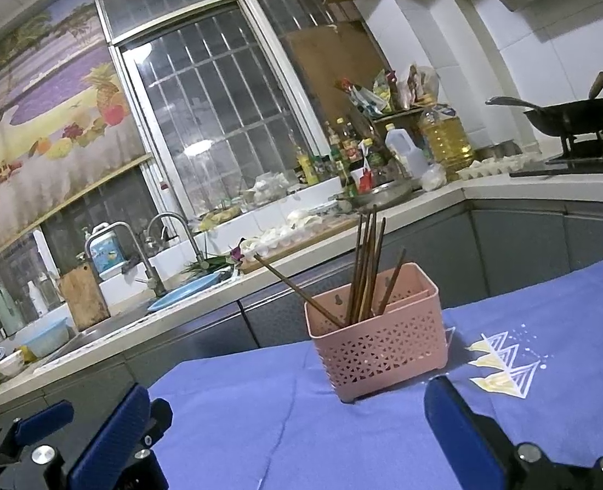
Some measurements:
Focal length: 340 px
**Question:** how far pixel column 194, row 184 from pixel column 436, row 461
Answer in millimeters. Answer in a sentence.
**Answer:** Between pixel column 194, row 184 and pixel column 436, row 461, the distance is 1527 millimeters.

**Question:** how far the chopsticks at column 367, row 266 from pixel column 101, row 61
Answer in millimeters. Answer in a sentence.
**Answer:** The chopsticks at column 367, row 266 and pixel column 101, row 61 are 1667 millimeters apart.

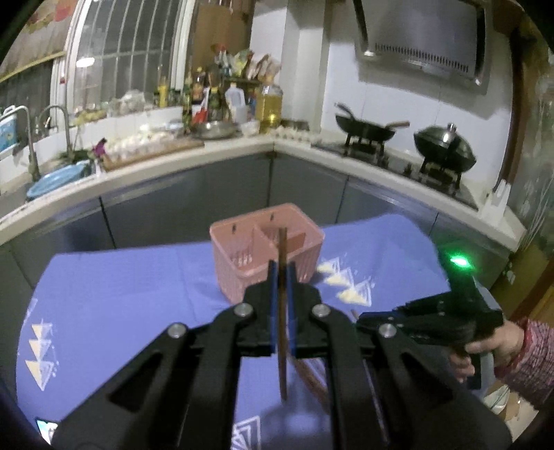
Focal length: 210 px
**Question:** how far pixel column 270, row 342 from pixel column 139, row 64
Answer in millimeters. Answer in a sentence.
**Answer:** Between pixel column 270, row 342 and pixel column 139, row 64, the distance is 1508 millimeters.

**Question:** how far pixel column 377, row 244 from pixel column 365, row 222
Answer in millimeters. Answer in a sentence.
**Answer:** Pixel column 377, row 244 and pixel column 365, row 222 are 116 millimeters apart.

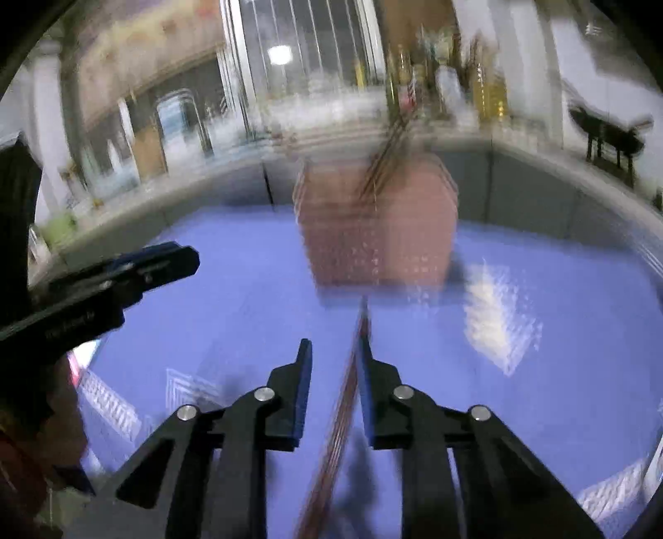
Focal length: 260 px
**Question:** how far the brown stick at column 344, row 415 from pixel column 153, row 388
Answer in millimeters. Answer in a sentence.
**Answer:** Between the brown stick at column 344, row 415 and pixel column 153, row 388, the distance is 224 millimeters.

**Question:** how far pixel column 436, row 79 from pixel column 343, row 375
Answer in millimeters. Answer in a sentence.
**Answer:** Pixel column 436, row 79 and pixel column 343, row 375 are 1212 millimeters apart.

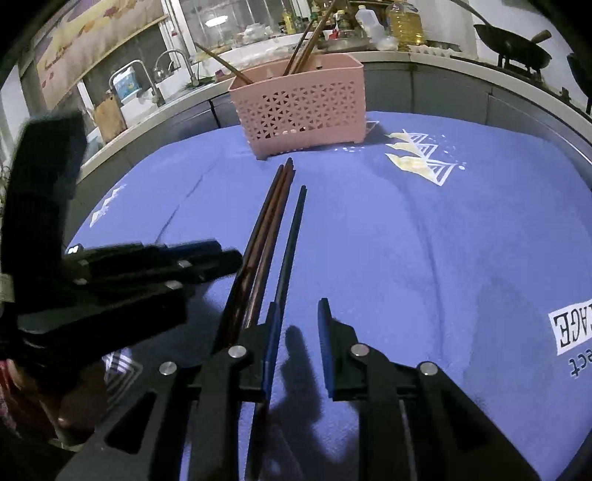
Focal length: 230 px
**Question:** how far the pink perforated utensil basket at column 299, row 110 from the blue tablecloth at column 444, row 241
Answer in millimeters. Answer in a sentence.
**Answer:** Between the pink perforated utensil basket at column 299, row 110 and the blue tablecloth at column 444, row 241, the distance is 214 millimeters.

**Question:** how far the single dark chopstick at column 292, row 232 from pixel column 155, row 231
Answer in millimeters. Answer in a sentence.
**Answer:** The single dark chopstick at column 292, row 232 and pixel column 155, row 231 are 180 millimeters apart.

